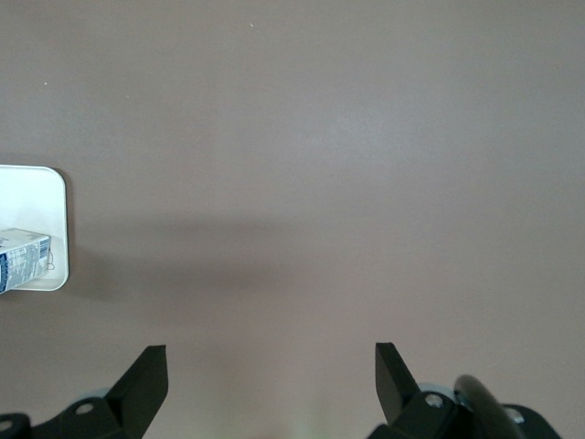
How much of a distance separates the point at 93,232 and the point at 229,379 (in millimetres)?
365

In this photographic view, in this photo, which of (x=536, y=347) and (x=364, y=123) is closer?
(x=364, y=123)

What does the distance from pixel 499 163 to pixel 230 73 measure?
19.03 inches

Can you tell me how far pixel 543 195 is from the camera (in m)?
0.614

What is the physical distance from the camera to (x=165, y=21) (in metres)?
0.577

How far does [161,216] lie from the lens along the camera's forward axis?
621 millimetres

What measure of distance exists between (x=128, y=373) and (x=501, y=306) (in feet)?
2.248

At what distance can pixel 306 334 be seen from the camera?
650 millimetres

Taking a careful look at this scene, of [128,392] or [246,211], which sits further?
[246,211]

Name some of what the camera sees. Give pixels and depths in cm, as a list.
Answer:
- milk [21, 261]: 55.8 cm

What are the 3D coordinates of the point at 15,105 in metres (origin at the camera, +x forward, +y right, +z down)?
(0.596, -0.474, -0.196)

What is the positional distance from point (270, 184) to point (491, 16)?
1.496 feet

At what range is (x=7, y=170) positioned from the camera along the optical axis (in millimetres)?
605

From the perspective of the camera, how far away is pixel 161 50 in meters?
0.584

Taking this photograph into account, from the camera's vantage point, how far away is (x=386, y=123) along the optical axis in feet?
1.963

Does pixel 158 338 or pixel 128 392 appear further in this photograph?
pixel 158 338

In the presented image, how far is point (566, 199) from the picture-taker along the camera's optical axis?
0.614 metres

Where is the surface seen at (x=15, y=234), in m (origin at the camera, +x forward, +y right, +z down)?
(0.593, -0.474, 0.023)
